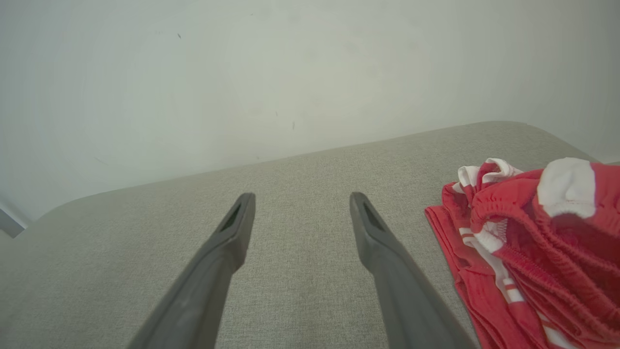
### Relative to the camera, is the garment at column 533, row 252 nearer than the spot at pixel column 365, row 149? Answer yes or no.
Yes

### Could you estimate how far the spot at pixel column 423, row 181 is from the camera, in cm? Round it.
Roughly 30 centimetres

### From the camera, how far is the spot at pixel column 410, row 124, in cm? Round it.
Roughly 57 centimetres

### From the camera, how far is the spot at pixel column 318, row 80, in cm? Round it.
Roughly 52 centimetres

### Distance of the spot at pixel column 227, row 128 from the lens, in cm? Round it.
Roughly 58 centimetres

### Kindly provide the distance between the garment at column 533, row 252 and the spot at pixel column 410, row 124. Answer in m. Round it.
Roughly 0.45 metres

